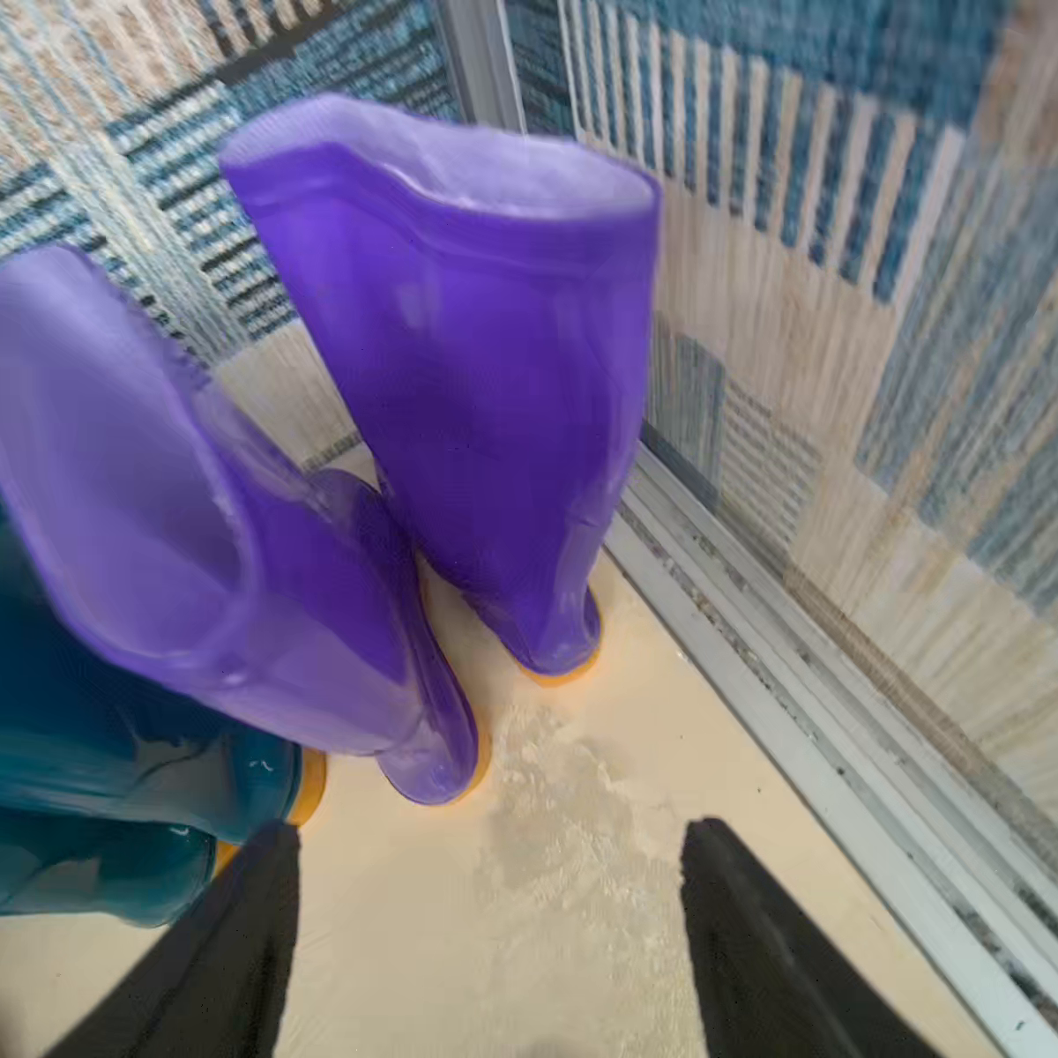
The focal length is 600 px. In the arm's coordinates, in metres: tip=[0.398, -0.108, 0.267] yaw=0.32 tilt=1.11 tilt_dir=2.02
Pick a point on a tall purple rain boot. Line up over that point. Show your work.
Tall purple rain boot: at (462, 251)
Where the gripper would land: (621, 952)
Offset right in the picture ≈ -0.007 m
Offset up in the picture ≈ 0.144 m
Picture right, in the arm's axes = (cos(yaw), sin(yaw)) = (cos(0.32), sin(0.32)) = (0.949, 0.315)
Picture up, in the arm's axes = (-sin(yaw), cos(yaw)) = (-0.315, 0.949)
Move = offset right * picture right + offset up * picture up = -0.007 * (0.949, 0.315) + 0.144 * (-0.315, 0.949) = (-0.052, 0.134) m
Target = tip + move = (0.398, -0.108) + (-0.052, 0.134) = (0.346, 0.026) m
Length of the move = sqrt((-0.052)^2 + 0.134^2) = 0.144 m
Lined up before the move (within 0.02 m)? 0.144 >= 0.02, so no
